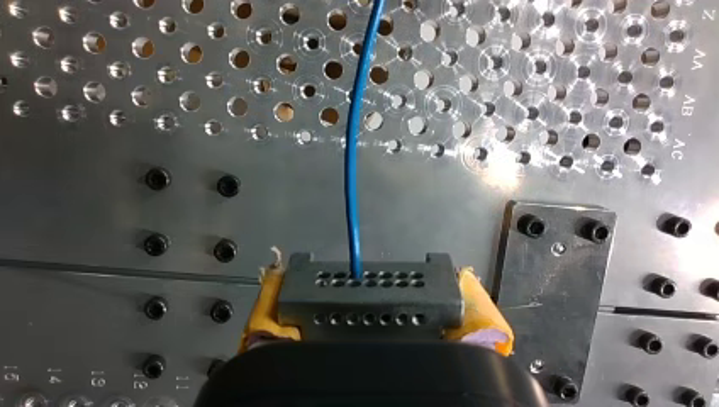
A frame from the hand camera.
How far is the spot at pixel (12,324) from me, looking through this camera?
~238 mm.
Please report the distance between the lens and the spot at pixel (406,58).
~223 mm.
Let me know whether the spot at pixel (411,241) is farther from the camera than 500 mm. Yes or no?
No.
